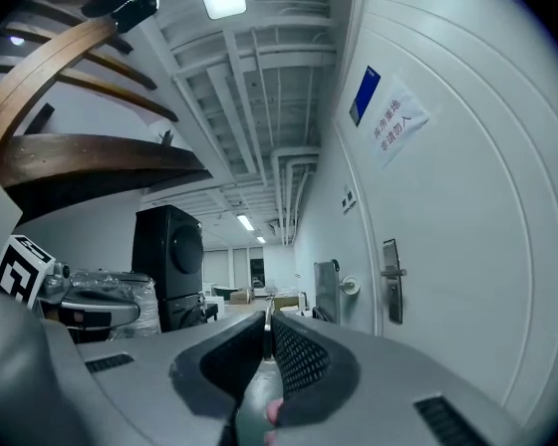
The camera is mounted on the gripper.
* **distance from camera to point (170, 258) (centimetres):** 107
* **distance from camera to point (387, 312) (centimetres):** 50
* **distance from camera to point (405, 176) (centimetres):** 43
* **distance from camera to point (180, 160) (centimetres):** 121
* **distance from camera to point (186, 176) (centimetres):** 196
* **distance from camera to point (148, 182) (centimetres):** 181
